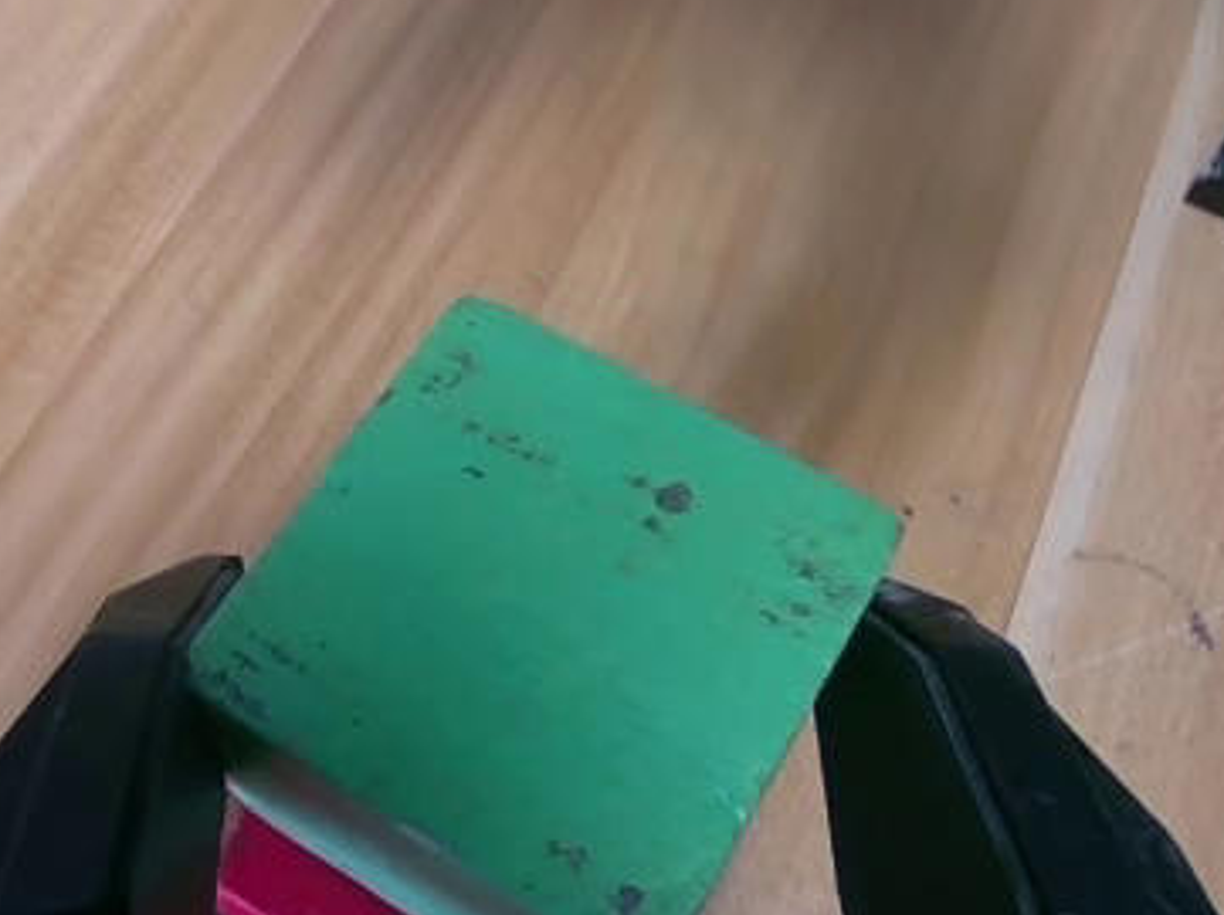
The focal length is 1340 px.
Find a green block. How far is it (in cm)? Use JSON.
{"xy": [527, 652], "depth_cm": 9.6}
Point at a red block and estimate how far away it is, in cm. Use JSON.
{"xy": [286, 906], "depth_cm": 13.3}
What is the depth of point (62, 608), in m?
0.187
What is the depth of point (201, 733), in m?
0.099
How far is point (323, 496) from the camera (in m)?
0.102
